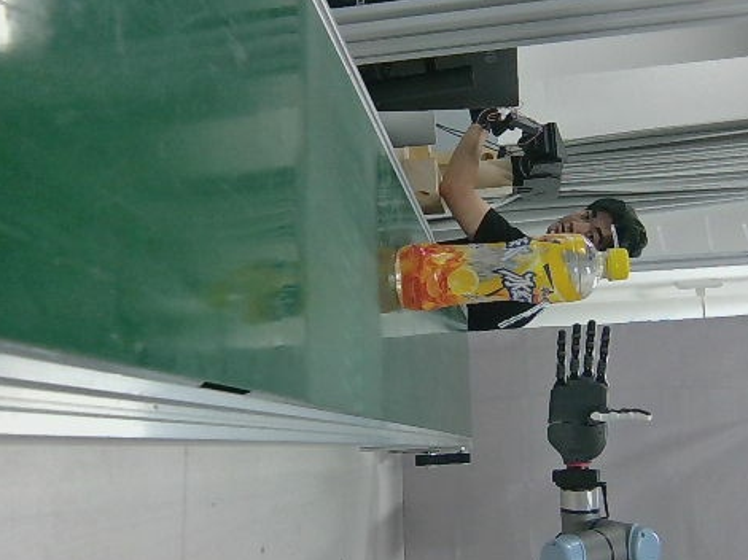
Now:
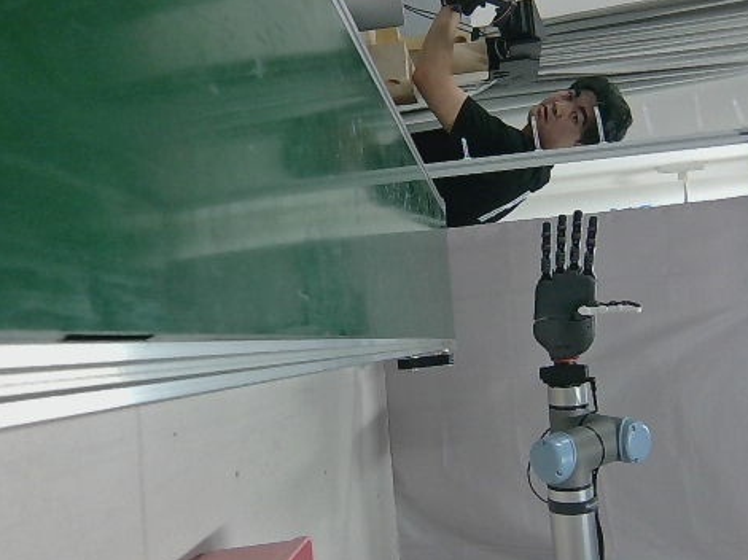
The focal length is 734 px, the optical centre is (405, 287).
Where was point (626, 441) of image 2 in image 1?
[635, 547]
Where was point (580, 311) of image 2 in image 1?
[592, 416]
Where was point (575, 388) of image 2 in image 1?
[587, 493]
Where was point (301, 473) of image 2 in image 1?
[319, 558]
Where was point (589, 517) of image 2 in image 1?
out of view
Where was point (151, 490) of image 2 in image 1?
[191, 553]
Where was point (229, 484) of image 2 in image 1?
[256, 558]
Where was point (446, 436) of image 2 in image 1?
[459, 537]
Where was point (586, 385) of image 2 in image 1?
[597, 490]
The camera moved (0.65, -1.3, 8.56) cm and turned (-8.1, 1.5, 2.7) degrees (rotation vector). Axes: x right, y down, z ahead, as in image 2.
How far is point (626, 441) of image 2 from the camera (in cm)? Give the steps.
In image 1: (635, 547)
Lens distortion: small
With the camera's turn undone = (635, 547) rotated by (8.1, -1.5, -2.7) degrees = (615, 424)
Shift in y = 424 - 441 = -17 px
Pixels from centre = 424 - 287 = 137 px
Depth = (focal length * move down - pixels from centre * move ahead) / shift = (734 * (-1.3) - 137 * 8.56) / (-17) = (-954.2 - 1172.72) / (-17) = -2126.92 / (-17) = 125.1 cm
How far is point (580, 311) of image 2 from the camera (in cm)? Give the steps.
In image 1: (592, 416)
Lens distortion: small
With the camera's turn undone = (592, 416) rotated by (8.1, -1.5, -2.7) degrees = (573, 302)
Shift in y = 302 - 311 = -9 px, too small to triangulate
Depth by eye ~ 132.3 cm
